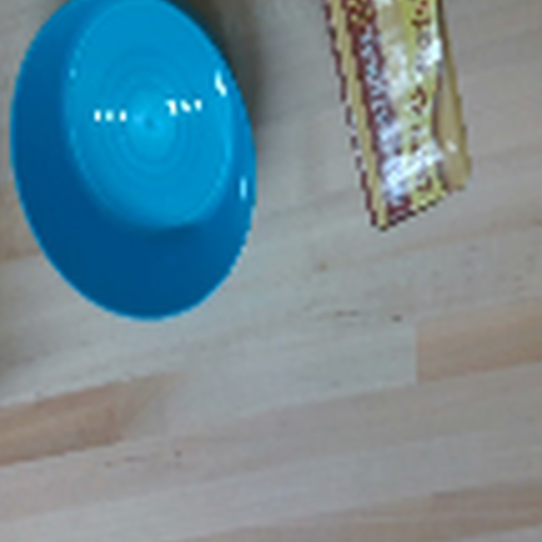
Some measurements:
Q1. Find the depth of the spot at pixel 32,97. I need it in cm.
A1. 30.9

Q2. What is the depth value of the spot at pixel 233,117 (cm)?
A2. 32.0

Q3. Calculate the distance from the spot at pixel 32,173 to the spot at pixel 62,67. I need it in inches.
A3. 1.7

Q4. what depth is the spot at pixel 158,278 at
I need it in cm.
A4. 33.5

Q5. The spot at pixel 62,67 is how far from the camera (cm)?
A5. 31.6

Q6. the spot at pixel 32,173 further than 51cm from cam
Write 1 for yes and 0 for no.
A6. 0

